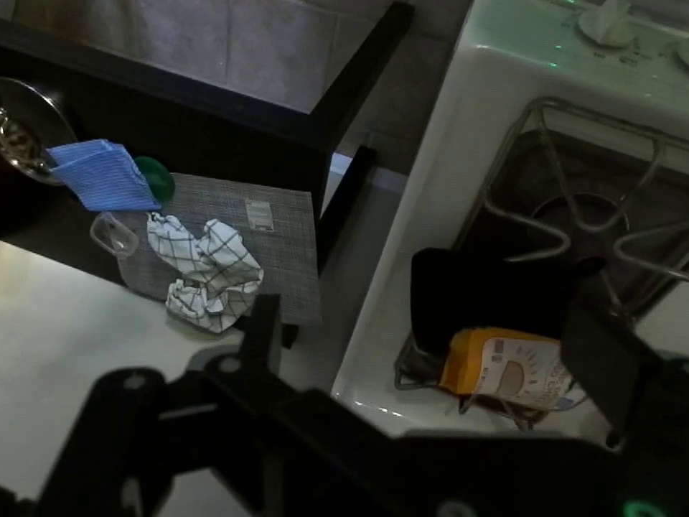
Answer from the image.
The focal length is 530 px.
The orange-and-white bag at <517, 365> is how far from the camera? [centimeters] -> 60.4
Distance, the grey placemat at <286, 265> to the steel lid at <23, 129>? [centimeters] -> 50.4
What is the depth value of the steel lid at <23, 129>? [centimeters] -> 87.6
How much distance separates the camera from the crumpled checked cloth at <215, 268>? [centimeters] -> 97.3
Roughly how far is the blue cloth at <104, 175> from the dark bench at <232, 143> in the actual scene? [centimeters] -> 25.0
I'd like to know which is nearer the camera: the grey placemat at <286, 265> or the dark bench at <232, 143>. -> dark bench
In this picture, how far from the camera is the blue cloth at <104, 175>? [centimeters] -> 88.4
